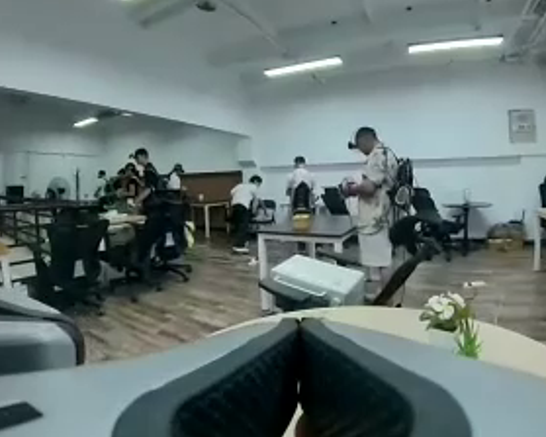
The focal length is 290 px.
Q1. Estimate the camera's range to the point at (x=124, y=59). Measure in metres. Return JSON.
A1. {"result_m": 3.32}

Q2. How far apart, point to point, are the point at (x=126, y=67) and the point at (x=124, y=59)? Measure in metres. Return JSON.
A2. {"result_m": 0.11}

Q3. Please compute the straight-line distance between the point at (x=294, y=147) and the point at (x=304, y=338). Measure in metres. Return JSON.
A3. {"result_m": 5.66}

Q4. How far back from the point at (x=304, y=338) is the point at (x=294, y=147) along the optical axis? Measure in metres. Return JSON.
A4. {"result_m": 5.46}

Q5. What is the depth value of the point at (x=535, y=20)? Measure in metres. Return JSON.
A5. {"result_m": 2.49}

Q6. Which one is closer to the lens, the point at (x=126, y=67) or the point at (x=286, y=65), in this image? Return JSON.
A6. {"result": "point at (x=126, y=67)"}

